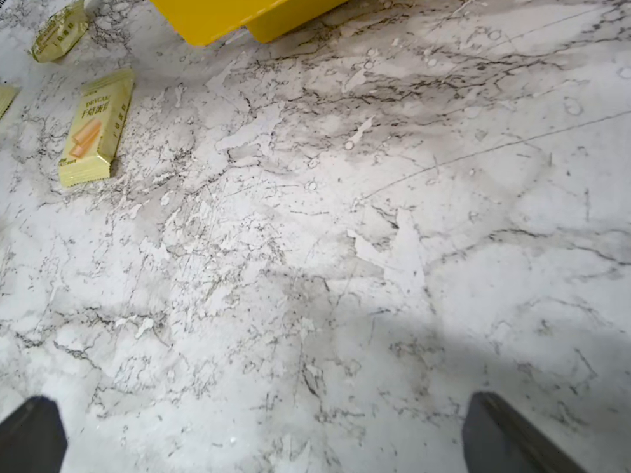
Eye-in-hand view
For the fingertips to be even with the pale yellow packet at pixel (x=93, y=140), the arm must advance 9.2 in.
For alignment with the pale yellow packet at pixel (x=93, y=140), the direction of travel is left.
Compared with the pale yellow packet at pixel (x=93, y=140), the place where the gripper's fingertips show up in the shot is lower.
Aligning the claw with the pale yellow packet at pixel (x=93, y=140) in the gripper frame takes 5.0 in to the left and 1.2 in down.
